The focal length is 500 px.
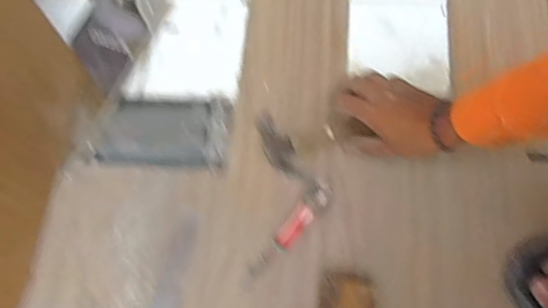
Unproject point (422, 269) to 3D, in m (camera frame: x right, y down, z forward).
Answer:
(0.190, 0.148, 0.636)

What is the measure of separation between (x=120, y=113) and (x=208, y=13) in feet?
0.69

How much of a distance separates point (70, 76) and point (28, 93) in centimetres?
9.2

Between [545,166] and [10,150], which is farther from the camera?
[545,166]

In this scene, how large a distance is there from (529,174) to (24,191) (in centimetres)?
64.5

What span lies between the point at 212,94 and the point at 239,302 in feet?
0.97

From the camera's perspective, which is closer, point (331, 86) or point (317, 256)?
point (317, 256)

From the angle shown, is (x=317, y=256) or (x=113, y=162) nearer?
(x=317, y=256)

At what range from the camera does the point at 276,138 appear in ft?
2.21

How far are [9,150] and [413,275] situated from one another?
19.98 inches

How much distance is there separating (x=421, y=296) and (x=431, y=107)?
0.24m

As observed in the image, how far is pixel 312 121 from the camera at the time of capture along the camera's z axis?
679 mm

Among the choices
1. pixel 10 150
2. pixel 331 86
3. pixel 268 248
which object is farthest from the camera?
pixel 331 86

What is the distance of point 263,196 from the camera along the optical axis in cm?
65.7

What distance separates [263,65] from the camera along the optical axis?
725mm

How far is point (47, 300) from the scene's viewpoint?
0.62 metres

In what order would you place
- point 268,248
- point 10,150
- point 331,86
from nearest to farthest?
point 10,150, point 268,248, point 331,86

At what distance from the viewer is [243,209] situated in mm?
654

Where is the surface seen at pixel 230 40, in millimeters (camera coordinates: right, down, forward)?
(-67, -174, 758)

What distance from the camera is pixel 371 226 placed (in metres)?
0.64

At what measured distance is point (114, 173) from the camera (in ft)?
2.24

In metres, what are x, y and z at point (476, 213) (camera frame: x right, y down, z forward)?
(0.268, 0.078, 0.657)

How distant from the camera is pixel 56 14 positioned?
0.79 metres
